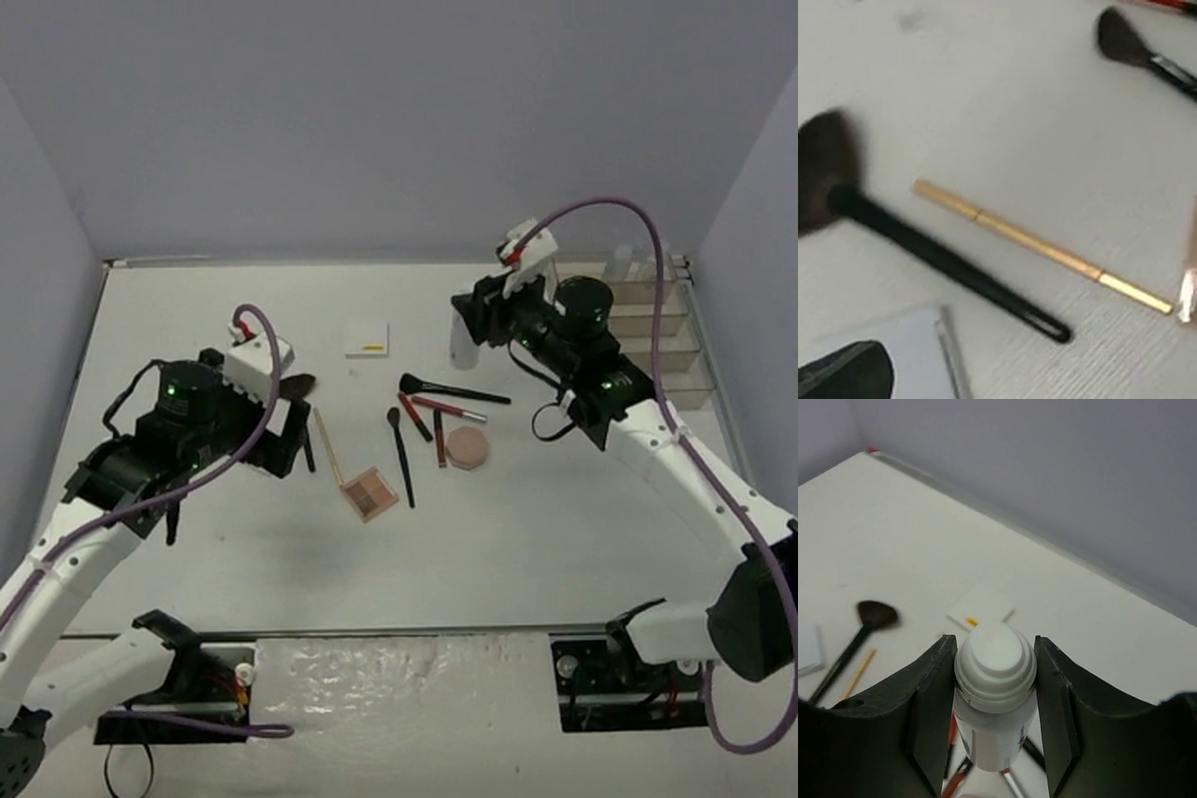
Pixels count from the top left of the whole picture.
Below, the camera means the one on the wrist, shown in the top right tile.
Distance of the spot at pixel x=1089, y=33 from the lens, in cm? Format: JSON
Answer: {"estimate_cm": 42.1}
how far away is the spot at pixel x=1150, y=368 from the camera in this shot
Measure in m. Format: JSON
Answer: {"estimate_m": 0.367}
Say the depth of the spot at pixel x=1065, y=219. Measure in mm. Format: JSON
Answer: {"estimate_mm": 398}
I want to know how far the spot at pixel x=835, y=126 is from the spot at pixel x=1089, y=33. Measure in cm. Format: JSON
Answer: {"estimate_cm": 14.5}
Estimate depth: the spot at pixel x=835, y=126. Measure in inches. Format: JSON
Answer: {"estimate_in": 16.8}
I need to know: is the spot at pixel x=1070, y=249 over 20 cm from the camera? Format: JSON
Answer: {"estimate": true}
